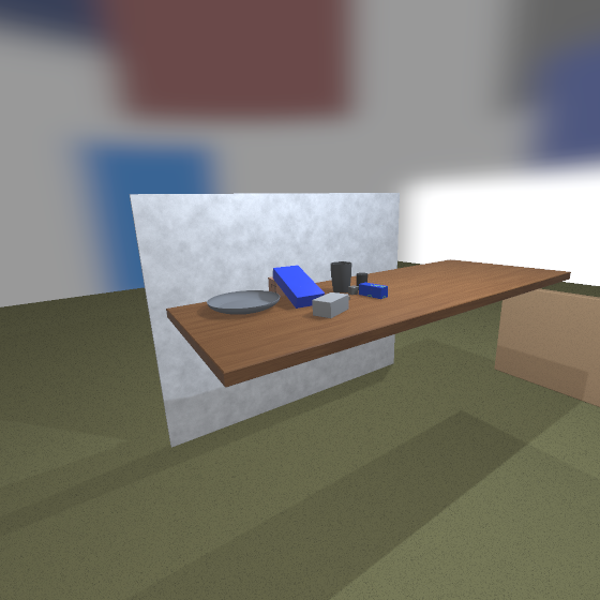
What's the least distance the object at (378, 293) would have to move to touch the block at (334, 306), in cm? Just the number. 14.1
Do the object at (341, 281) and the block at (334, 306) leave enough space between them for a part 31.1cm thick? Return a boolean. false
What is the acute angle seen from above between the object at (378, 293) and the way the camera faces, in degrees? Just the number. 39
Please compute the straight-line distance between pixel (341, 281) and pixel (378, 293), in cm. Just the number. 13.5
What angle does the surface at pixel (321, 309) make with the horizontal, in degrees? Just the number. 90
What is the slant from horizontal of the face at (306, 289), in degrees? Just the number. 19
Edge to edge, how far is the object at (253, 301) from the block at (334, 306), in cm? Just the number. 11.6
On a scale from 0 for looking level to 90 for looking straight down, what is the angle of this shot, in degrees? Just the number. 15
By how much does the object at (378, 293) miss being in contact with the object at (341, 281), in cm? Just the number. 4.4
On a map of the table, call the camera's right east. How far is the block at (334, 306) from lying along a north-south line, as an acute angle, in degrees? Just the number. 36
